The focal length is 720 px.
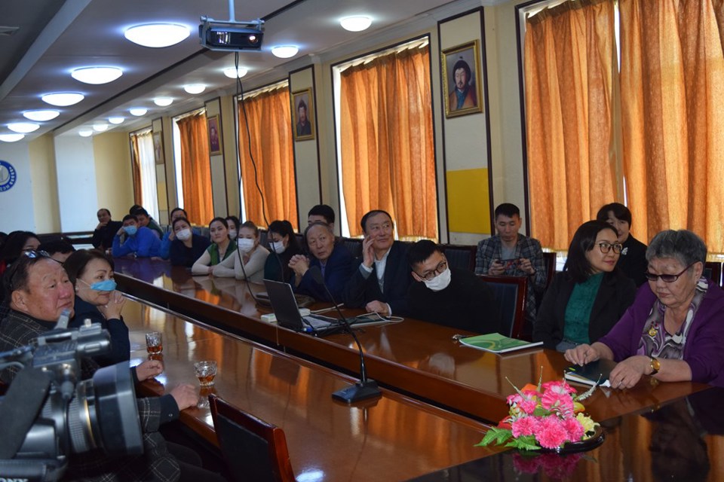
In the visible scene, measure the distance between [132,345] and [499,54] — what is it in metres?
3.49

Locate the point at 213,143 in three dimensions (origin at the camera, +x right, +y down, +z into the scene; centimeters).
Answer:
(-213, -140, 1038)

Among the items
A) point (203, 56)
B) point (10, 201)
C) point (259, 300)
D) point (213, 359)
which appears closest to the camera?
point (213, 359)

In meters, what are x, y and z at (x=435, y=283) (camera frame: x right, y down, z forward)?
(0.34, 0.20, 3.36)

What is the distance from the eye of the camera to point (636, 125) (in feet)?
15.0

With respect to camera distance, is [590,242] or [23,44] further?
[23,44]

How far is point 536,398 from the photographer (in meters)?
1.77

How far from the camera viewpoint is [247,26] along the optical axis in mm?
3945

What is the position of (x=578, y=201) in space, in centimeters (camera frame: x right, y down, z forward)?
(150, -28, 503)

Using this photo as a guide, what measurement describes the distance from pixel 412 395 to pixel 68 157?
12.8m

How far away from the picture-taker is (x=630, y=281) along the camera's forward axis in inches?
120

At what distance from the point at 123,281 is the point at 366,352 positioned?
4.01 meters

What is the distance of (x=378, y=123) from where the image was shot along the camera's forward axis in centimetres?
698

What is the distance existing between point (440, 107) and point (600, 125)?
1.55m

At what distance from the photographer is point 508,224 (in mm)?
4855

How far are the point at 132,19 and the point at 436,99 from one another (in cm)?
246

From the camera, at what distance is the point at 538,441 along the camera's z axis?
172 cm

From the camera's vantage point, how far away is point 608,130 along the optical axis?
479 centimetres

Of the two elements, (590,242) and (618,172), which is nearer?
(590,242)

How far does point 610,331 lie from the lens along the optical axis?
8.79ft

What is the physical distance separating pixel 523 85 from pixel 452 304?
2.58 m

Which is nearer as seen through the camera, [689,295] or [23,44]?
[689,295]

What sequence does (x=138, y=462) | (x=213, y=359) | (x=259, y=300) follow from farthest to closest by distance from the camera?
(x=259, y=300) > (x=213, y=359) > (x=138, y=462)
